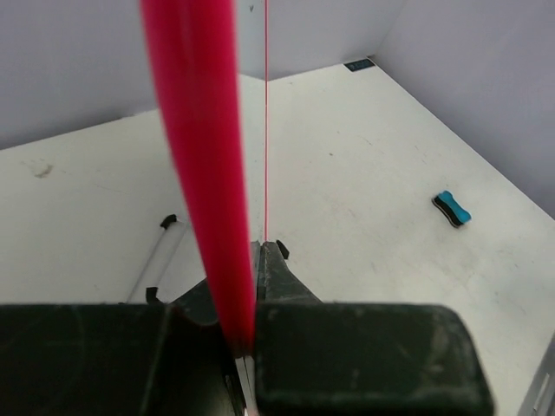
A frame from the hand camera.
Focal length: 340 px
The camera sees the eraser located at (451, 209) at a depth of 65cm.
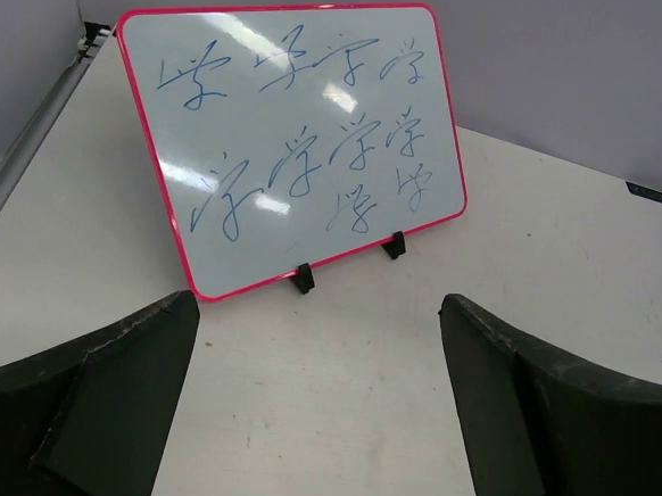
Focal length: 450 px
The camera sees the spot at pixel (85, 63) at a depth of 64cm.
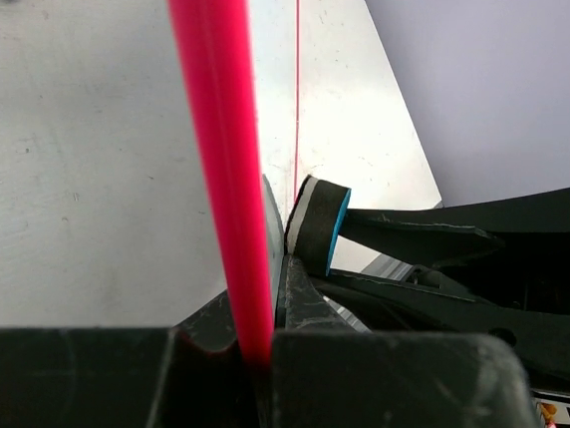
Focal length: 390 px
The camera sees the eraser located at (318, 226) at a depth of 15cm.
